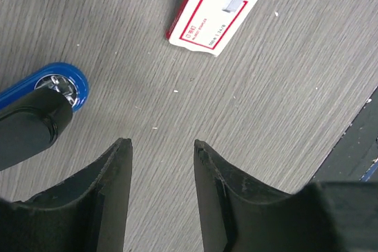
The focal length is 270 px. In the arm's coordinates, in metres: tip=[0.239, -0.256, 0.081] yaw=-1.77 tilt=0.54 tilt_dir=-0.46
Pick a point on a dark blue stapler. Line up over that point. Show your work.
Dark blue stapler: pixel (15, 121)
Where the gripper would land: (148, 104)
Offset right in the picture ≈ -0.073 m
Offset up in the picture ≈ 0.018 m, after correcting for the viewing angle (in raw pixels, the point is below the landing spot)
Picture right, in the arm's axes = (cos(yaw), sin(yaw)) = (cos(-1.77), sin(-1.77)) = (-0.198, -0.980)
Picture up, in the arm's axes = (-sin(yaw), cos(yaw)) = (0.980, -0.198)
Move = offset right × picture right + offset up × picture up = -0.073 × (-0.198, -0.980) + 0.018 × (0.980, -0.198) = (0.032, 0.068) m
New position = tip + move = (0.239, -0.256) + (0.032, 0.068) = (0.271, -0.188) m
Distance to move = √(0.032² + 0.068²) = 0.075 m
Already lined up (within 0.02 m)? 0.075 ≥ 0.02, so no
